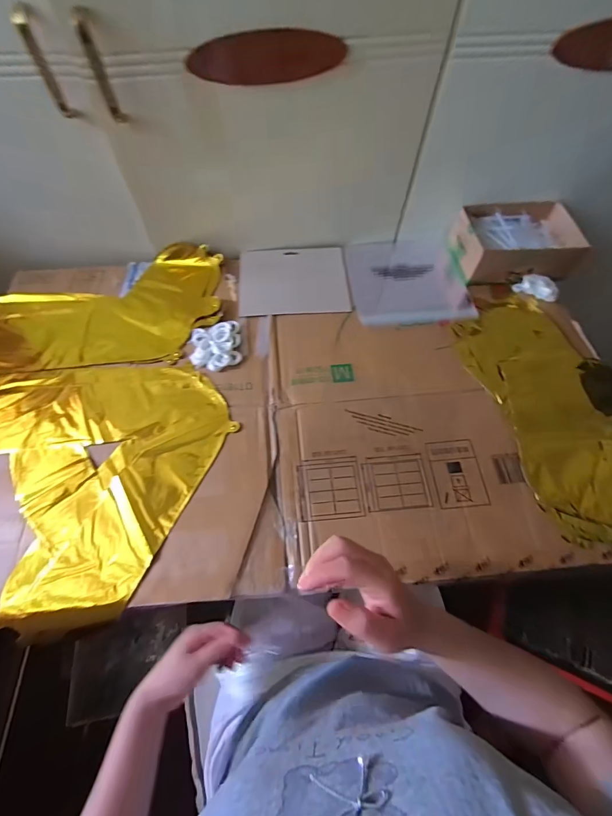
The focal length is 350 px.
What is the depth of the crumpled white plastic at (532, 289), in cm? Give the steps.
Endpoints: (513, 284), (558, 298)
Real span ≈ 8.1 cm
Span in the image = √((558 − 513)² + (298 − 284)²) = 47 px
Distance = focal length × real span / span in the image = 350 × 8.1 / 47 = 60.3 cm
